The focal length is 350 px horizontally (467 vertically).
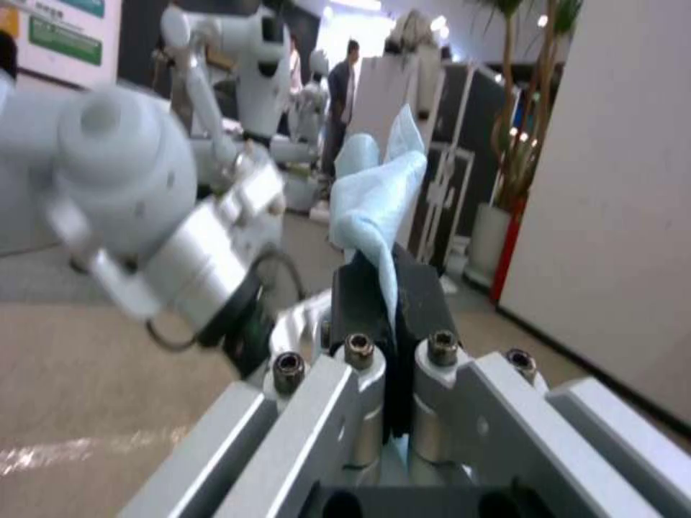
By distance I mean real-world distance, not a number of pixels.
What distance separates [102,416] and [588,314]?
7.198 ft

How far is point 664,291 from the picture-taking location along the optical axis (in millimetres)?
1651

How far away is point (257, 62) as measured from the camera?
1.478m

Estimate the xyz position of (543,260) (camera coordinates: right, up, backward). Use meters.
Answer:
(1.202, -0.005, -2.135)

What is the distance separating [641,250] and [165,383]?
2.126 metres

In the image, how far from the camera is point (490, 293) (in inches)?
103.09

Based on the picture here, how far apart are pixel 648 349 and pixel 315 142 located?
8.499 ft

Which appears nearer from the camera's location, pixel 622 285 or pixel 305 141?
pixel 622 285

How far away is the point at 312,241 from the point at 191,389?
5.439 ft

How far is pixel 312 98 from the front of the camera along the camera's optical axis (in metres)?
3.070

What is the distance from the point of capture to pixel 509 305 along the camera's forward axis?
7.559ft

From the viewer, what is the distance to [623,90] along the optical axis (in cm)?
182.9

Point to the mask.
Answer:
(378, 193)

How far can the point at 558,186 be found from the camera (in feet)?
6.817

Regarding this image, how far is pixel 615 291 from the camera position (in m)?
1.808

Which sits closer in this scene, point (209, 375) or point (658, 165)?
point (209, 375)

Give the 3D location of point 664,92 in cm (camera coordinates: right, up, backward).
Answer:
(153.8, 60.6, -169.3)

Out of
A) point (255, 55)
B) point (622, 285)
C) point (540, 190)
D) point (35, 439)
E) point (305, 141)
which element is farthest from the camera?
point (305, 141)
